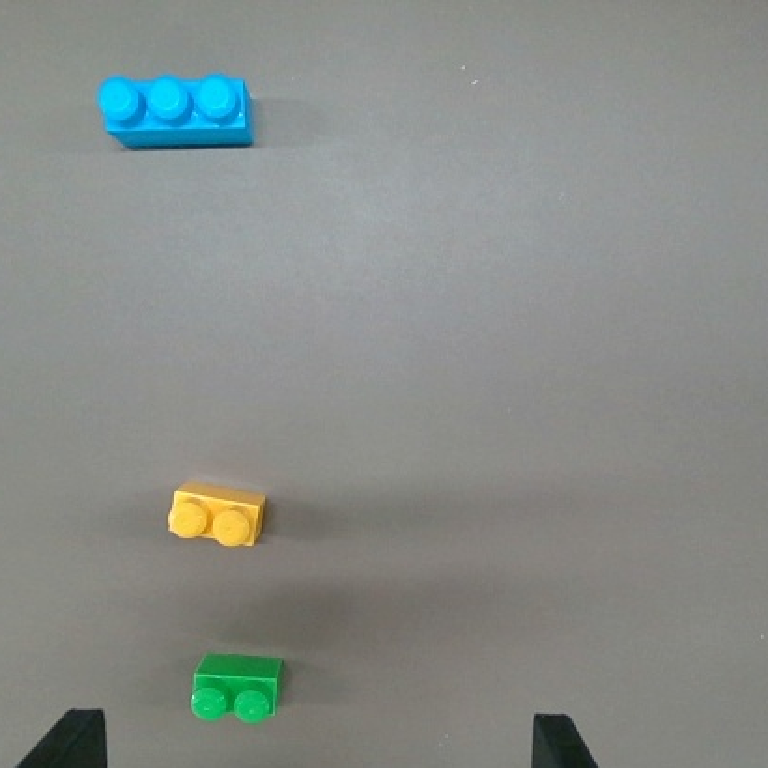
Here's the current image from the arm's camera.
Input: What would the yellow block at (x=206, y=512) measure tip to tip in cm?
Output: Approx. 6.3 cm
